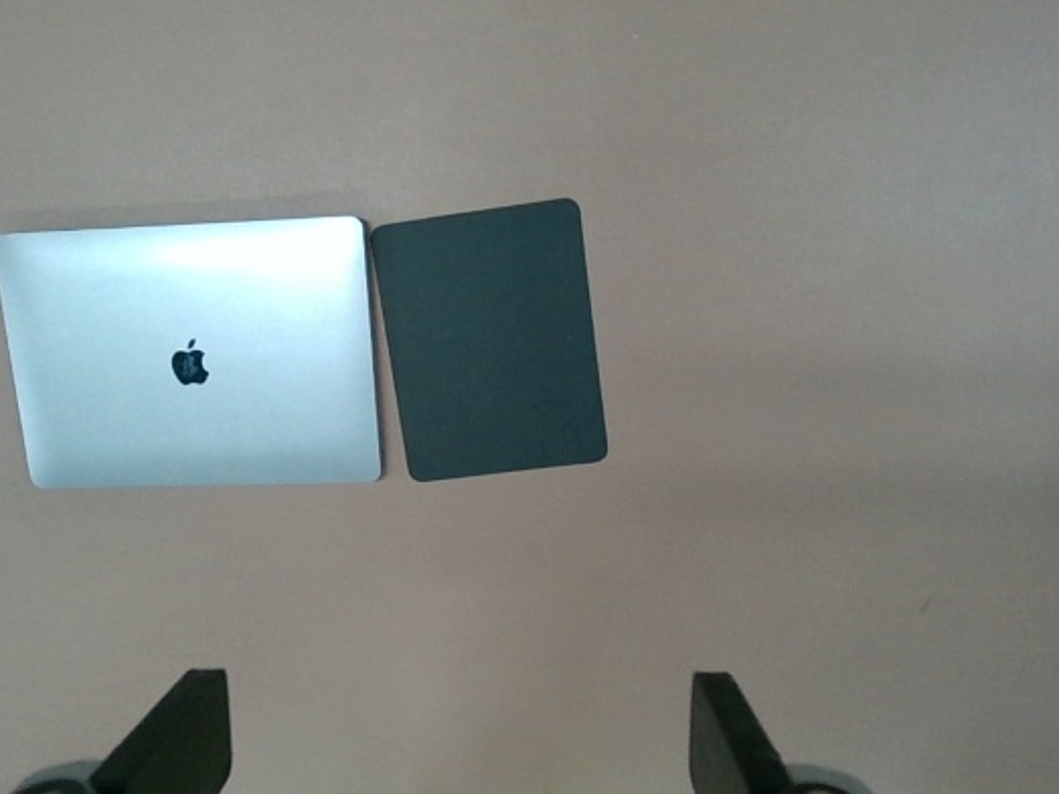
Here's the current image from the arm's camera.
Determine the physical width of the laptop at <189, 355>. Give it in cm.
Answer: Approximately 21.3 centimeters.
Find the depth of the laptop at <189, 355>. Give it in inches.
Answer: Depth: 24.9 inches.
